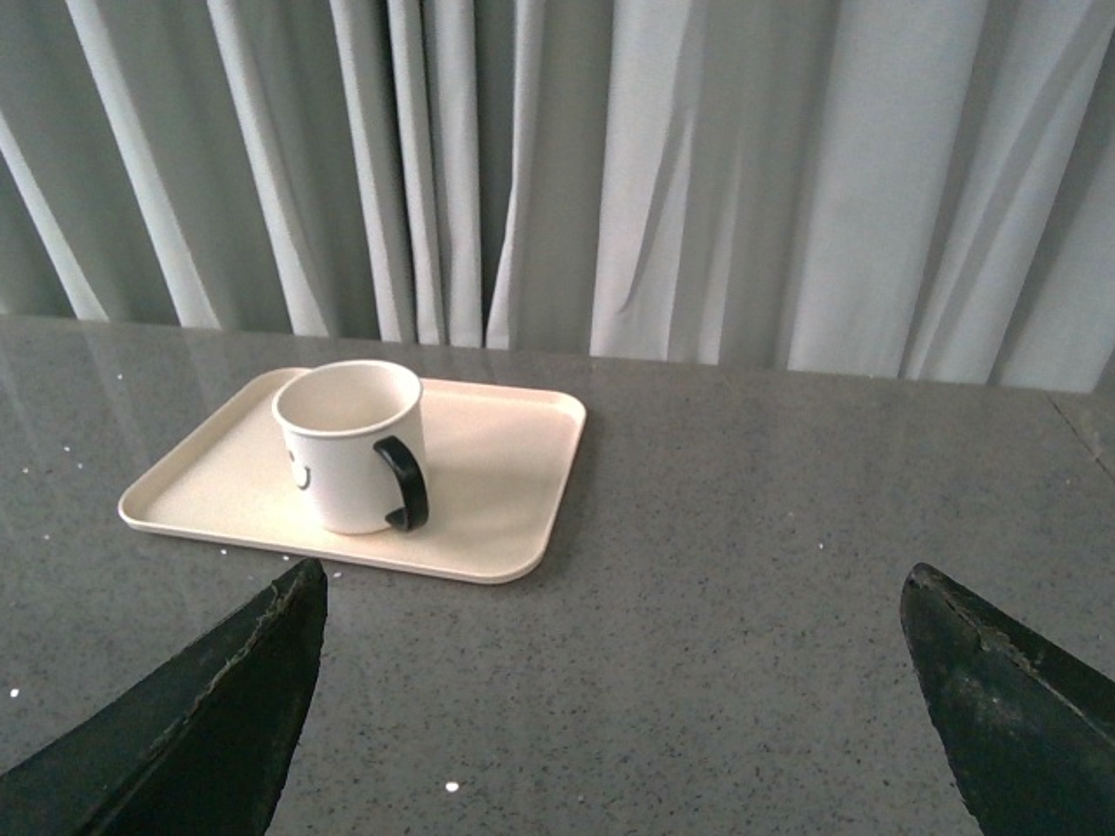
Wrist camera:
The estimated width of the white mug at (342, 471) is 8.2 cm.
Of the white mug at (342, 471) and the pale pink tray at (500, 444), the shallower in depth is the white mug.
At its longest, the white mug at (342, 471) measures roughly 12.0 cm.
